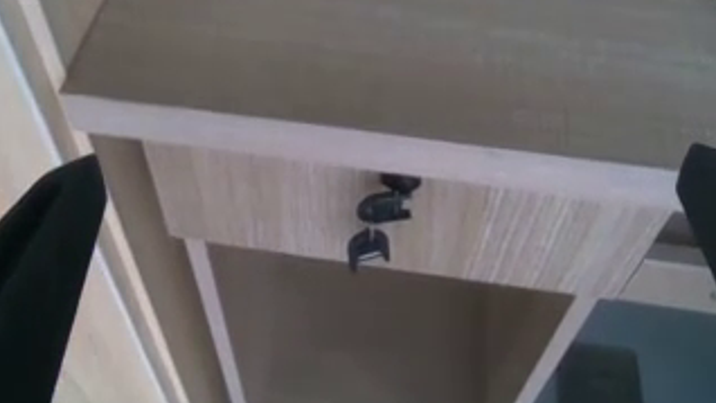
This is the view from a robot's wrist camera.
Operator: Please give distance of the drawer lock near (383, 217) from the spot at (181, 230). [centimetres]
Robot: 15.3 centimetres
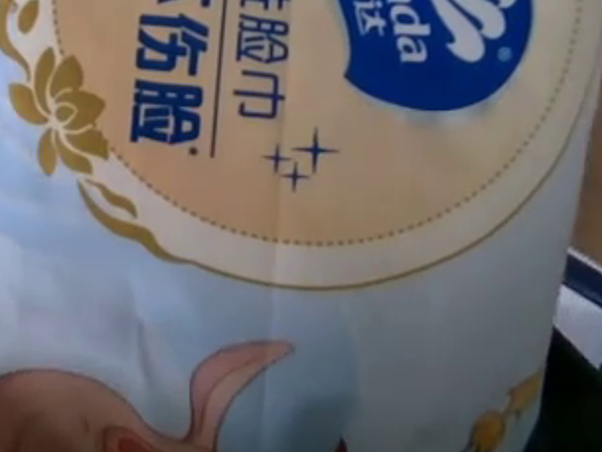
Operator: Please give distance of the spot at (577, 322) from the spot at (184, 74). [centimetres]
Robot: 25.8 centimetres
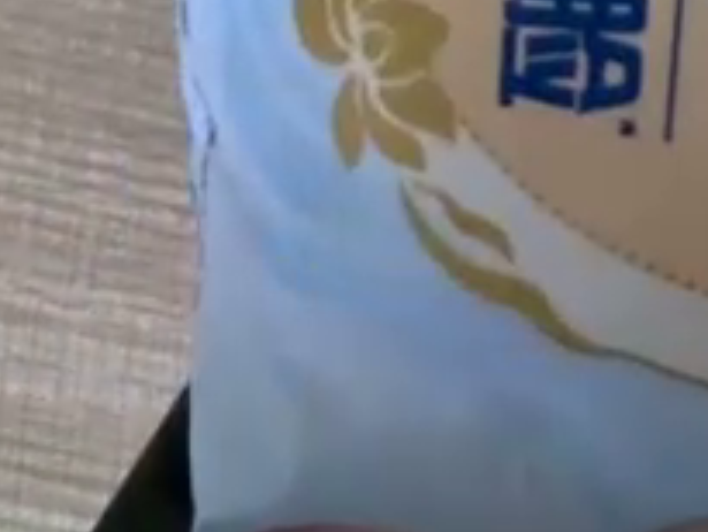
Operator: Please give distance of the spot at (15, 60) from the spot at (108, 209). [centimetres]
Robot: 2.3 centimetres
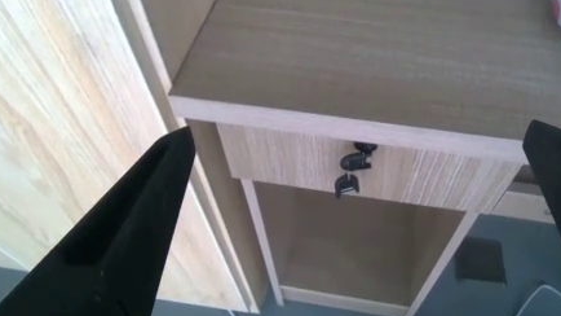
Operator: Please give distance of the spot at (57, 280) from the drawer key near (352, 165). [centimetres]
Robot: 32.8 centimetres
